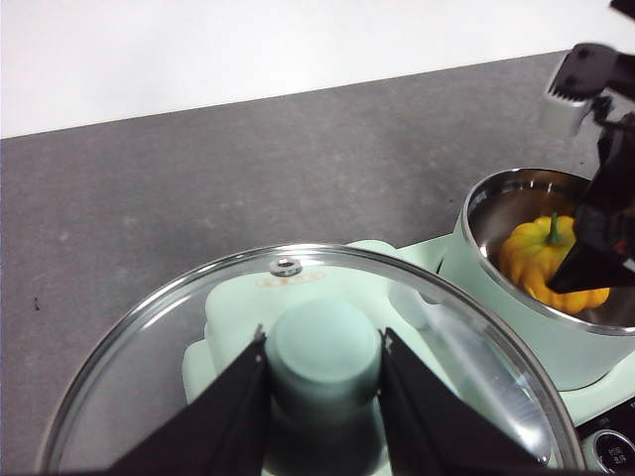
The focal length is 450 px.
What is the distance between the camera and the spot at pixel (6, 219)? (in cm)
47.8 centimetres
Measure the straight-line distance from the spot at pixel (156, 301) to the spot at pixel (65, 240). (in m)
0.359 metres
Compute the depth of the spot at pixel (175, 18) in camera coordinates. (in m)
0.554 metres
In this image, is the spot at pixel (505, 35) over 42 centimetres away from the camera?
yes
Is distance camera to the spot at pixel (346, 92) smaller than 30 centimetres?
no
